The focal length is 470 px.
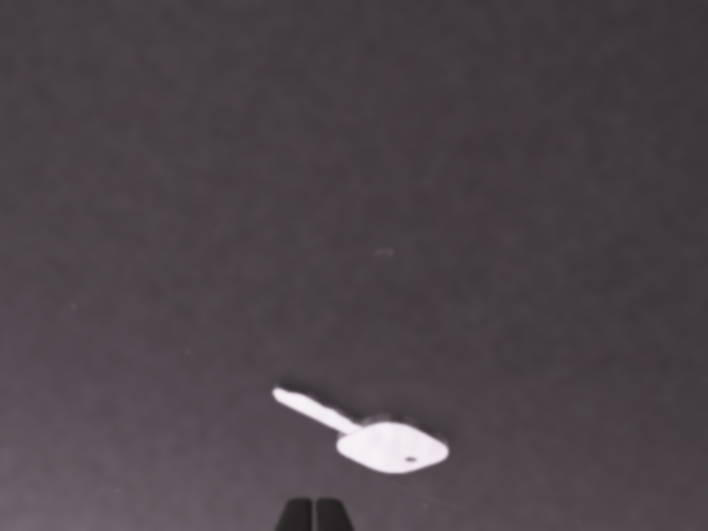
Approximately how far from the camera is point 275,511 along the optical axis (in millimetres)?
188

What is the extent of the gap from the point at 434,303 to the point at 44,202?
75mm

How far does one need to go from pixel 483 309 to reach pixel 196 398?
8.1 centimetres

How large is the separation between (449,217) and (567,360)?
0.048m

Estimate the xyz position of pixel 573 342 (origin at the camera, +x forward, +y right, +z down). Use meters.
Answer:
(0.100, 0.044, 0.016)

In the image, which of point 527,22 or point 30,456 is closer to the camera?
point 527,22

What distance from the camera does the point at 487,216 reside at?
0.078 metres

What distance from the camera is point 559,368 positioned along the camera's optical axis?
10.7 centimetres

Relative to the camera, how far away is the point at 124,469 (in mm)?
169

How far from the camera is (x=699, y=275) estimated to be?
0.085 m

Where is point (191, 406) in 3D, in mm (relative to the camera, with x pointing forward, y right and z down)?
(131, -47, 40)

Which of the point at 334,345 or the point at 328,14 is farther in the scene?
the point at 334,345

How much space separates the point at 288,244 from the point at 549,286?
0.158 feet

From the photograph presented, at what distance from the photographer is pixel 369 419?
0.127 m

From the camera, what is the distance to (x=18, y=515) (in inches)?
8.89

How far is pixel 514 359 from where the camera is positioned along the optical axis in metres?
0.105

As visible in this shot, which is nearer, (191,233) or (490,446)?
(191,233)

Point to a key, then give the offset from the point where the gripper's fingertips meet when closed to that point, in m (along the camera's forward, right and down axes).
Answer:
[372, 434], offset (0.038, 0.012, -0.001)
